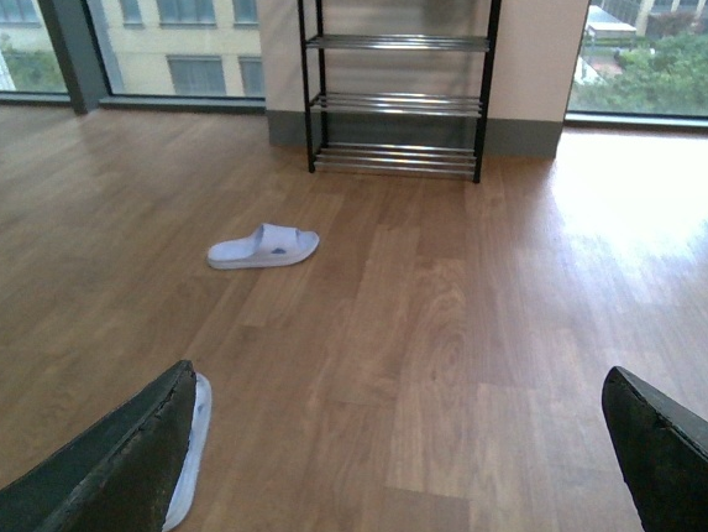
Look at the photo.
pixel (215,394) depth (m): 0.758
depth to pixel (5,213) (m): 1.280
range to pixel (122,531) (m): 0.075
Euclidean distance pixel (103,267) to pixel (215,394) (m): 0.489
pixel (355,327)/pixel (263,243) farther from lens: pixel (263,243)
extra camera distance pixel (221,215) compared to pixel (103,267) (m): 0.204
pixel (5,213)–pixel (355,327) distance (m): 1.019
